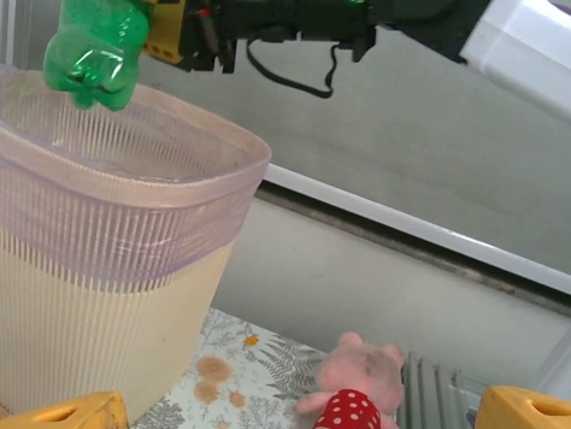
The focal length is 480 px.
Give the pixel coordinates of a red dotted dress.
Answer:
(354, 410)

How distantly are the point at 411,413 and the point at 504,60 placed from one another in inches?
20.02

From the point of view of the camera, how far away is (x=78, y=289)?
371mm

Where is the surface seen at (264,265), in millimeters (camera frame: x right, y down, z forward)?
(-37, 91, 835)

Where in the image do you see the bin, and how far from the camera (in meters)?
(82, 286), 0.369 meters

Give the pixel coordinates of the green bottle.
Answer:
[96, 52]

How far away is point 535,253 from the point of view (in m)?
0.711

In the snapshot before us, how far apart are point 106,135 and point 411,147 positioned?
1.362 feet

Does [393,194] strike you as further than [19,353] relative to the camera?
Yes

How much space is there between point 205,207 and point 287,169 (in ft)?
1.236

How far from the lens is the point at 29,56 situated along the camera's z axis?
755mm

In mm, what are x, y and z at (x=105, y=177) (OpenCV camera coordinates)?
(-121, -25, 323)

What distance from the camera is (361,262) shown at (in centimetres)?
79.2

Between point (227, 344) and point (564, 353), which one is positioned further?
point (227, 344)

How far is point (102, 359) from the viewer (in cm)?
40.9

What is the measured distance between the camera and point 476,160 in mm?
680

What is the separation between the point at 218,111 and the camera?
737 millimetres

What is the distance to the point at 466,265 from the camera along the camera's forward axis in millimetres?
753

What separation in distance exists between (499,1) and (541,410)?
29.0cm

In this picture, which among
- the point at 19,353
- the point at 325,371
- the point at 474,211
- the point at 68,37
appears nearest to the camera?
the point at 68,37
